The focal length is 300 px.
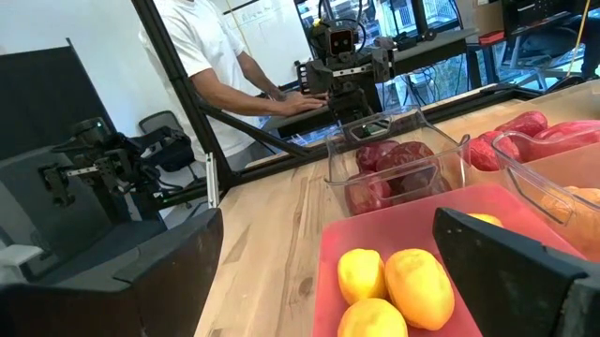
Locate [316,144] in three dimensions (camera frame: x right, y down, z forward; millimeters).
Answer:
(28, -72, 863)

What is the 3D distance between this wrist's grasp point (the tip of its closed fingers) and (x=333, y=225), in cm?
23.3

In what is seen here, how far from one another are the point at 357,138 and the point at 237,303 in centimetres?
35.0

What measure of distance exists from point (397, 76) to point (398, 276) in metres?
0.899

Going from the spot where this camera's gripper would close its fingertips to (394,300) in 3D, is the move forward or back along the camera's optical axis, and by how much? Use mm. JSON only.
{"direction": "forward", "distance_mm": 151}

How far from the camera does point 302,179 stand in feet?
2.283

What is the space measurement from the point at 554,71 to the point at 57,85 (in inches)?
157.86

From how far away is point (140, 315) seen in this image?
61mm

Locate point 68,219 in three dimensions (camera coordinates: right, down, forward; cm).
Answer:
(-125.7, 26.1, 159.1)

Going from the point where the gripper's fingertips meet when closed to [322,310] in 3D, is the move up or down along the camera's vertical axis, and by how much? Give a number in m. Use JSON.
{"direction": "down", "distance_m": 0.111}

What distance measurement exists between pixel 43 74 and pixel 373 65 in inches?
89.72

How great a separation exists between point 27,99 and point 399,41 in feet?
6.767

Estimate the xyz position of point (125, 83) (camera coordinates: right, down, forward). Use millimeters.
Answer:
(-1915, -912, 3182)

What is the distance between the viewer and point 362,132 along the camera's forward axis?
1.894 feet

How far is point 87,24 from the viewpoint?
9.424 feet

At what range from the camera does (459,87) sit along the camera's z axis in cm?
289.5

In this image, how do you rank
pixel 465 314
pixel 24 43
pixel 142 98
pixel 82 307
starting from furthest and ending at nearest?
pixel 142 98
pixel 24 43
pixel 465 314
pixel 82 307

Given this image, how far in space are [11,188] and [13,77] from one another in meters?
0.740

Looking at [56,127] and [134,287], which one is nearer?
[134,287]

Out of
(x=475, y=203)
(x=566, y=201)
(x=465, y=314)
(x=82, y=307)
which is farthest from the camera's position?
(x=475, y=203)

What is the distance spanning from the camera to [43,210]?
1510 mm

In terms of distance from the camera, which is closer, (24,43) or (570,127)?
(570,127)

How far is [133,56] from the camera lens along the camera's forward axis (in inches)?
125.69

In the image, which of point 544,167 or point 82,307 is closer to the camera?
point 82,307

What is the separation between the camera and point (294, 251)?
440 mm

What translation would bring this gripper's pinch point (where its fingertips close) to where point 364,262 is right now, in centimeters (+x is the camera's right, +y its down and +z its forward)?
(4.6, 7.2, 18.9)

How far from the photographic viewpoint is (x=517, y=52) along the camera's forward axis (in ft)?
8.202
